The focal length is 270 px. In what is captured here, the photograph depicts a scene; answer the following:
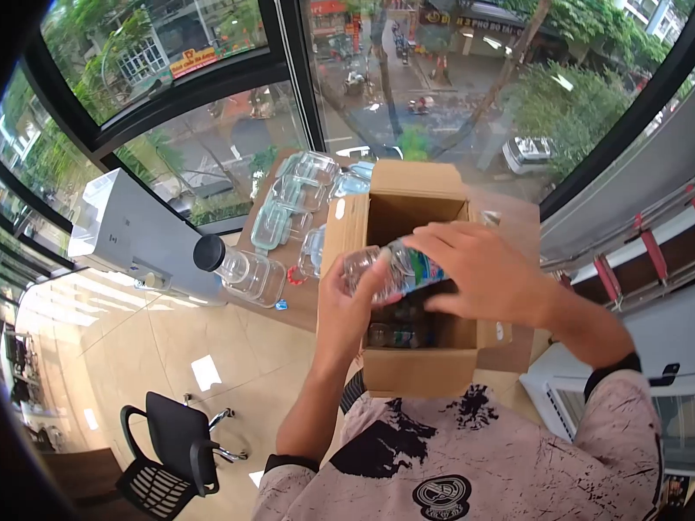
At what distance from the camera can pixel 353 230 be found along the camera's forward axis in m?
0.41

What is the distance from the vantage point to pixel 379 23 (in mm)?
3047

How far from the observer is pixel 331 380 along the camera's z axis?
0.29m

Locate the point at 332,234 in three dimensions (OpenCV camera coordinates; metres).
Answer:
(-0.025, -0.041, 0.429)

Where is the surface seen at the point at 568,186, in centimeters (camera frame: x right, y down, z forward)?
(93.6, -30.9, 82.2)

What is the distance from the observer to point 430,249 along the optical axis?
0.25 meters

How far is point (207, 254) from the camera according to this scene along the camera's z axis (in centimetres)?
52.1

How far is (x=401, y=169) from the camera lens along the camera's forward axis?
1.425 ft

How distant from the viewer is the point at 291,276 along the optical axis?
2.501 feet

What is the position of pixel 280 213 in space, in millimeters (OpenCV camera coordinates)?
(-207, -140, 796)

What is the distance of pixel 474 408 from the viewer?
0.36m

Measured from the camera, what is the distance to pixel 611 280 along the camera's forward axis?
2.421ft

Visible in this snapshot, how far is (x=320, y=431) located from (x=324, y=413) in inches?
1.71
